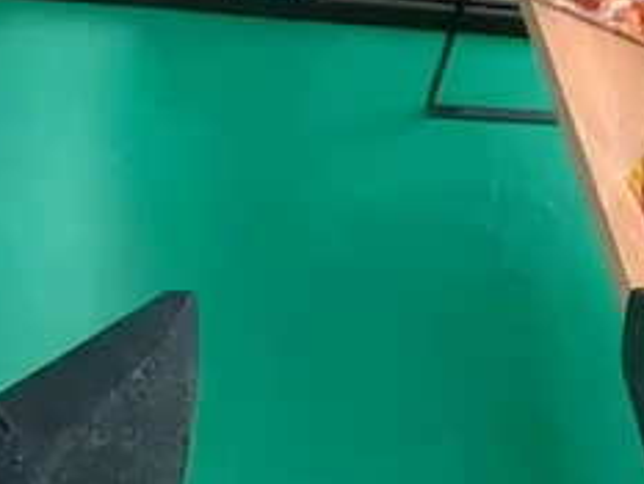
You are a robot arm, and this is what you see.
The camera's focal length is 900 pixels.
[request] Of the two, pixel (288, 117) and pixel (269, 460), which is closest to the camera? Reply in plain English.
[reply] Comparing pixel (288, 117) with pixel (269, 460), the nearer to the camera is pixel (269, 460).
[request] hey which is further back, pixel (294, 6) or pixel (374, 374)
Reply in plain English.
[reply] In this photo, of pixel (294, 6) and pixel (374, 374), the more distant one is pixel (294, 6).
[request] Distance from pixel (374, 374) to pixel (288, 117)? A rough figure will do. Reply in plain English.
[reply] The distance from pixel (288, 117) to pixel (374, 374) is 0.18 m.
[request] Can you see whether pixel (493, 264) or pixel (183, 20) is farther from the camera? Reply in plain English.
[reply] Of pixel (493, 264) and pixel (183, 20), the more distant from the viewpoint is pixel (183, 20).
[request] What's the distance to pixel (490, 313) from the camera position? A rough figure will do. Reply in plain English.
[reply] In camera coordinates, pixel (490, 313) has a depth of 0.47 m.
